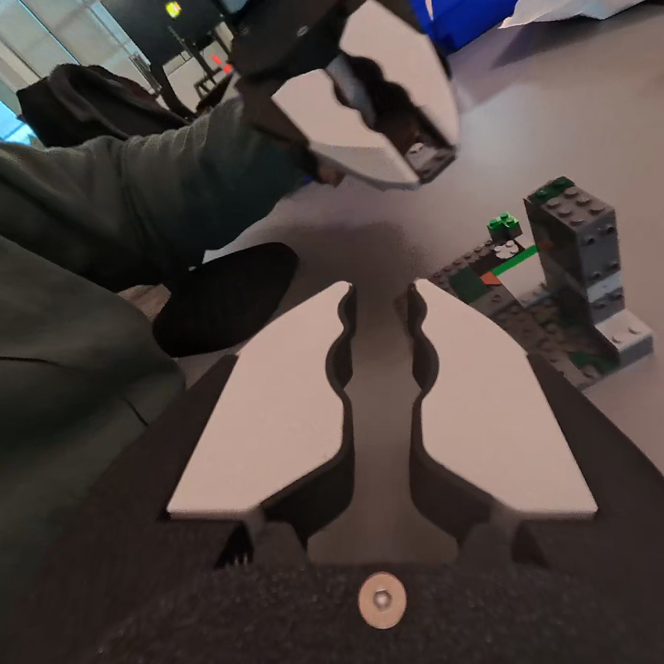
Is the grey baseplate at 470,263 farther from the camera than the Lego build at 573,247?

Yes

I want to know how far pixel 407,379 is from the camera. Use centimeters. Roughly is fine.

Around 24 cm

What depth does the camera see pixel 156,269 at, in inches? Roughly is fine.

Around 18 in

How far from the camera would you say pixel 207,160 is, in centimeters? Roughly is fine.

Around 37 cm

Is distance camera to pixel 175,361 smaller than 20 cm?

No

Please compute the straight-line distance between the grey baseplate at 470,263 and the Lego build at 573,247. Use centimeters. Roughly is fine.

Around 12 cm

